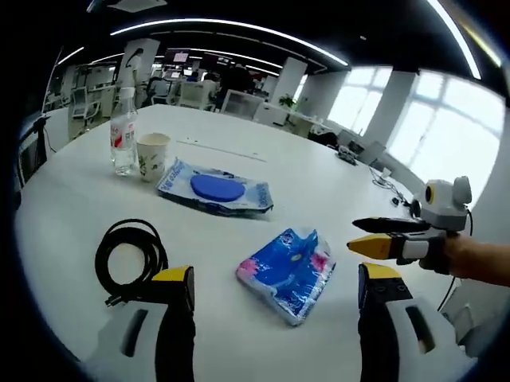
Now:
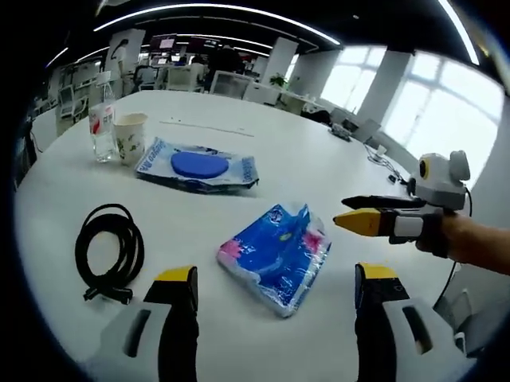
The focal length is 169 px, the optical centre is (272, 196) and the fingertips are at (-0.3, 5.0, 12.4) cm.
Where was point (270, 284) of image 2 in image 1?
[283, 297]
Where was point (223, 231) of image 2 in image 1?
[241, 252]
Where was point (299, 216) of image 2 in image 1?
[308, 239]
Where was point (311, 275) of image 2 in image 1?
[318, 291]
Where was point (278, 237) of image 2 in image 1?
[290, 257]
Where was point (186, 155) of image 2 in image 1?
[206, 178]
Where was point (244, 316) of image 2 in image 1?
[259, 325]
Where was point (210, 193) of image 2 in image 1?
[229, 216]
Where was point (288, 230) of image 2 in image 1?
[298, 252]
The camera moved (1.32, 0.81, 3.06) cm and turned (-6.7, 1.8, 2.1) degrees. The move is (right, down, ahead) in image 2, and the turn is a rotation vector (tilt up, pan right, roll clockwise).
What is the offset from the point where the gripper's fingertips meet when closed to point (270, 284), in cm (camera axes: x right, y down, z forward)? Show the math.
Match in image 1: (283, 297)
Lens distortion: too large to triangulate
Estimated depth ≈ 15.8 cm
Right of the camera ≈ -0.2 cm
Down from the camera ≈ 9.2 cm
From the fingertips = (right, down, depth) − fingertips = (-0.2, 9.2, 15.8) − (-0.3, 5.0, 12.4) = (0.1, 4.2, 3.4) cm
Between the fingers? no
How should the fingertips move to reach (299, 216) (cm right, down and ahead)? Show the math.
Match in image 1: (308, 239)
Lens distortion: small
Corrected for the turn = (308, 239) rotated by (6.7, -1.8, -2.1) degrees = (303, 217)
Disparity in x = 303 − 299 = 4 px, too small to triangulate
Estimated depth ≈ 21.8 cm
Right of the camera = (x − centre x) × depth / focal length = (299 − 272) × 21.8 / 169 = 3.5 cm
Down from the camera = (y − centre y) × depth / focal length = (216 − 196) × 21.8 / 169 = 2.6 cm
From the fingertips = (right, down, depth) − fingertips = (3.5, 2.6, 21.8) − (-0.3, 5.0, 12.4) = (3.8, -2.4, 9.4) cm
Between the fingers? no
